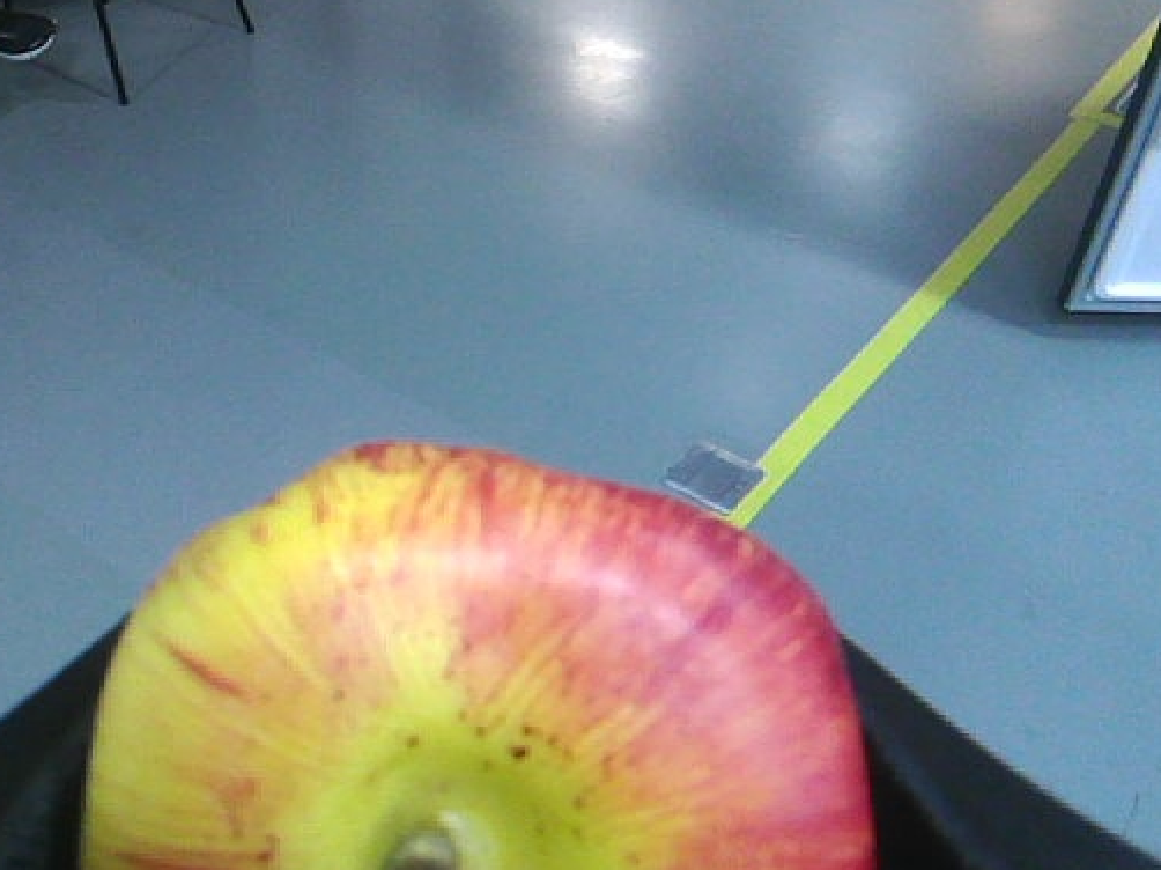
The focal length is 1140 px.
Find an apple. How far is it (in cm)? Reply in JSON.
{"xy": [470, 725], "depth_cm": 8.5}
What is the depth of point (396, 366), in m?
1.99
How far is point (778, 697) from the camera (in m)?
0.09
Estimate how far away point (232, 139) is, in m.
2.63
